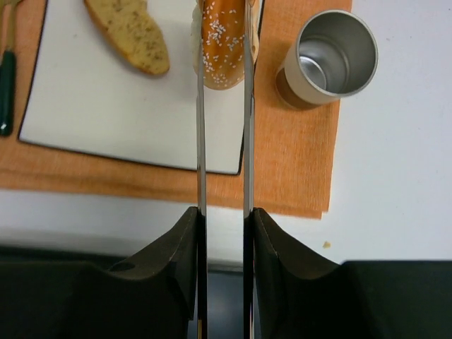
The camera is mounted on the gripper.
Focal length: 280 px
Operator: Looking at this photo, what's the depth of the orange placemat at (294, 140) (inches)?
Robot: Approximately 12.6 in.
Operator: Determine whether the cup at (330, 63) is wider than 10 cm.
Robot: No
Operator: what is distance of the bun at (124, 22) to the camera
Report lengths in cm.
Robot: 25.4 cm.
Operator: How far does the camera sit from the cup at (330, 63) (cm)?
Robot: The depth is 30.3 cm.
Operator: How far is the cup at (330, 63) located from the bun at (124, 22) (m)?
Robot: 0.213 m
